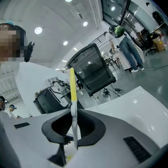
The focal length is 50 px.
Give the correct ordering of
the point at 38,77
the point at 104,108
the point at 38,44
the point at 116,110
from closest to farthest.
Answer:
the point at 116,110 → the point at 104,108 → the point at 38,77 → the point at 38,44

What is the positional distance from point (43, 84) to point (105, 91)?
2795 millimetres

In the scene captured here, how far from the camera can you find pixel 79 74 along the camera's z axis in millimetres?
714

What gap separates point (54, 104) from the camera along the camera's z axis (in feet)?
3.771

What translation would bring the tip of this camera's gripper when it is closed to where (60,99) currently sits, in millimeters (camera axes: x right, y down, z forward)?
(-697, 422, 1261)

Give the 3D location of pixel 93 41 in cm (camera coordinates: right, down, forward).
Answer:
(114.7, -453.3, 433.0)

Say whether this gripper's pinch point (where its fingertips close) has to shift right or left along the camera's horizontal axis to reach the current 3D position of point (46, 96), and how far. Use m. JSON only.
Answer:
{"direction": "left", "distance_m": 0.973}

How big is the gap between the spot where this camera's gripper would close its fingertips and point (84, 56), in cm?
63.2

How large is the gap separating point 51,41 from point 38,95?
4900 millimetres

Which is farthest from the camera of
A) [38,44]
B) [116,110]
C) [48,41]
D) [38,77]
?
[48,41]

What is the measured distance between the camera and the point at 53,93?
4.156 ft

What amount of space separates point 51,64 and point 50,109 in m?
6.428

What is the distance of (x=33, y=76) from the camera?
1766mm

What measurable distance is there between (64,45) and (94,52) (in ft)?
18.917

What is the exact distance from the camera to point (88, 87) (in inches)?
29.79

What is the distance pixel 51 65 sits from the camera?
5473mm

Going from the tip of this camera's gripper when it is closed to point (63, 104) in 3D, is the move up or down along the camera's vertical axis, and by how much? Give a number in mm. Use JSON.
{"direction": "down", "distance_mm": 576}

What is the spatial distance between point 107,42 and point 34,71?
22.607ft

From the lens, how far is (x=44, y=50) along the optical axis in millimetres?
3285

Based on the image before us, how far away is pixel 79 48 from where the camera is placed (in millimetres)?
5136

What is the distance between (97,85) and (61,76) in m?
3.852

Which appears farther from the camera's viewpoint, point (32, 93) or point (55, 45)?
point (55, 45)

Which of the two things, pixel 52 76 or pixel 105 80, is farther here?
pixel 52 76

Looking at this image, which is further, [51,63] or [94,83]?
[51,63]

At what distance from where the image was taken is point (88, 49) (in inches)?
21.63

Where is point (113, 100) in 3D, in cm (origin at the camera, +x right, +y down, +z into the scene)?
(16.8, 9.1, 26.2)

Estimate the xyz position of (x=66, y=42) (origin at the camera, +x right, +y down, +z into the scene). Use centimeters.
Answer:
(-171.5, -433.7, 403.8)
